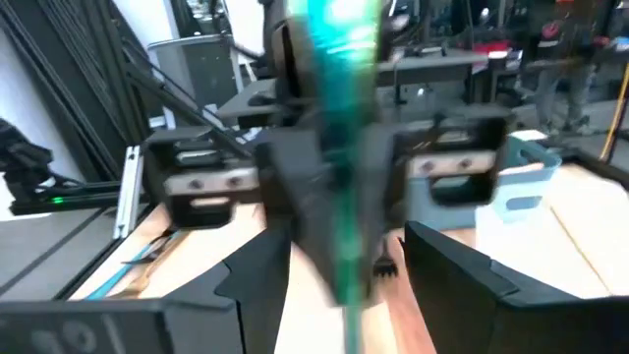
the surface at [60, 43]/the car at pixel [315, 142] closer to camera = not in the image
